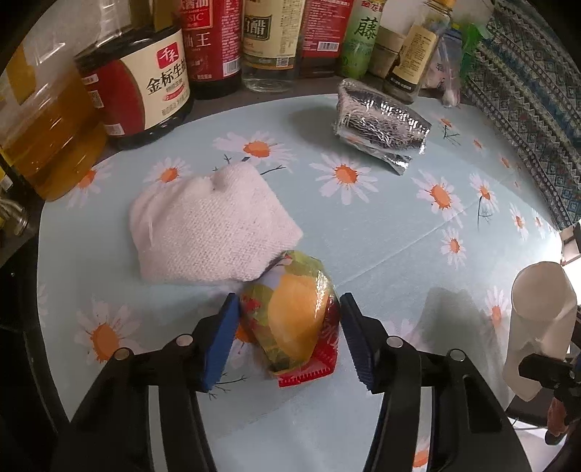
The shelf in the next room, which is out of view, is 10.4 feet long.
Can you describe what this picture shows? A black gripper reaches toward a small colourful item on a flowered tablecloth, with crumpled white and silver items nearby and a row of bottles and jars behind.
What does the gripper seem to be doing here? Picking up or placing a small item
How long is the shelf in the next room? 10.4 feet
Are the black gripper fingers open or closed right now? The gripper's fingers are open, with a gap between them.
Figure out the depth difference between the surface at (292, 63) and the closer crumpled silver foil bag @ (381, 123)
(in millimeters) 32
